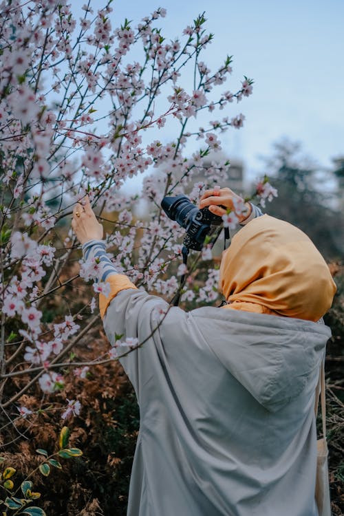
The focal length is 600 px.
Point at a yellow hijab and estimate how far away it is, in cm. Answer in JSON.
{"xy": [276, 271], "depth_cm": 124.6}
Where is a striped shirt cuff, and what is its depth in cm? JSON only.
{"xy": [100, 258], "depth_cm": 132.4}
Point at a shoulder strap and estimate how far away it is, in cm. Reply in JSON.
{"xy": [322, 398], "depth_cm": 146.7}
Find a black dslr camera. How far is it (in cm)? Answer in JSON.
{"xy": [190, 219], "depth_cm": 142.3}
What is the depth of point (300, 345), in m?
1.23
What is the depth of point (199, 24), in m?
1.74
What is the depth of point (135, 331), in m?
1.26
